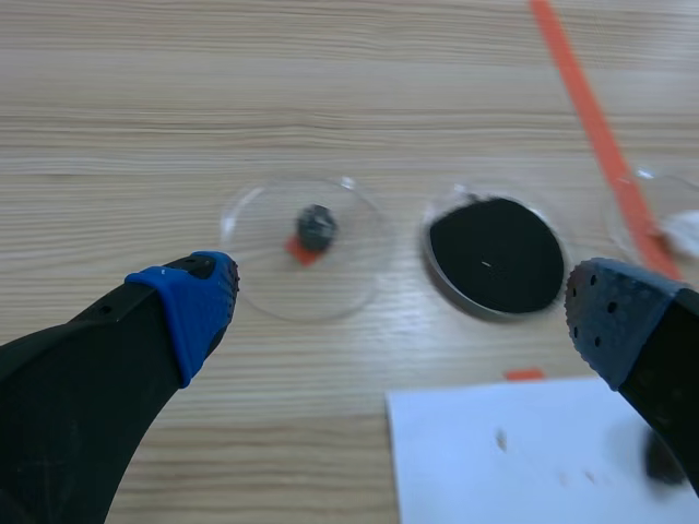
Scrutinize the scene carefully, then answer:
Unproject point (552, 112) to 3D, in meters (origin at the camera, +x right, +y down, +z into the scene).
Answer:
(0.145, -0.114, 0.310)

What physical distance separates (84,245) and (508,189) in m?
0.246

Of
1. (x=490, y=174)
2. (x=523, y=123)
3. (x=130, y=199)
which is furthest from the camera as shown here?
(x=523, y=123)

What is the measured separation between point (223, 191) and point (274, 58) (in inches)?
4.79

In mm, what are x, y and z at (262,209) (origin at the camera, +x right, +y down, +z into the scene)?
(-51, -35, 244)

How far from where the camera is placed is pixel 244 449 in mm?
185

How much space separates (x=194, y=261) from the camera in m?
0.104

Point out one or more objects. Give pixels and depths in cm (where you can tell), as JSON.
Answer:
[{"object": "small dark stone", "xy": [318, 226], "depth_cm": 21.5}, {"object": "clear dish", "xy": [304, 249]}]

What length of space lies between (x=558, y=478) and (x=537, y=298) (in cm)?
8.8

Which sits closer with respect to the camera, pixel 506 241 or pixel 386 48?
pixel 506 241

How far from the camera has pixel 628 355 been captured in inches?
3.45

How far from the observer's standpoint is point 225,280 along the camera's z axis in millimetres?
111

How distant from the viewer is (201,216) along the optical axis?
0.237 meters

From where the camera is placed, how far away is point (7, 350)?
0.061 meters

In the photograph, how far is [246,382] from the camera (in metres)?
0.199

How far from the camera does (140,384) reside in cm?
8.3

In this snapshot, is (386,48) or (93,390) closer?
(93,390)

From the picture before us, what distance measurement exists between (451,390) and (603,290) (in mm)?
125
